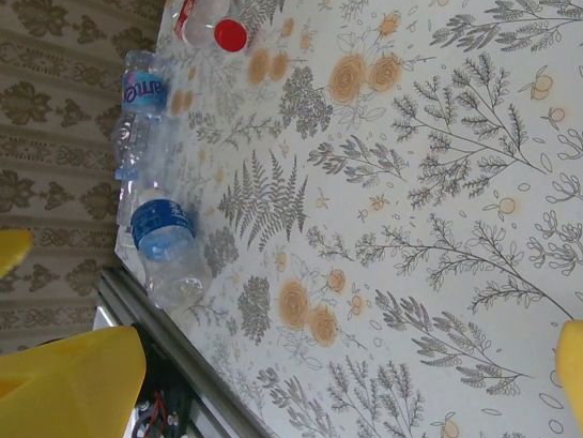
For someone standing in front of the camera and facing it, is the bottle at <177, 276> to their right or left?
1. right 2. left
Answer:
1
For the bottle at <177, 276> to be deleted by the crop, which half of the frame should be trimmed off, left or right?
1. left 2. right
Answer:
1
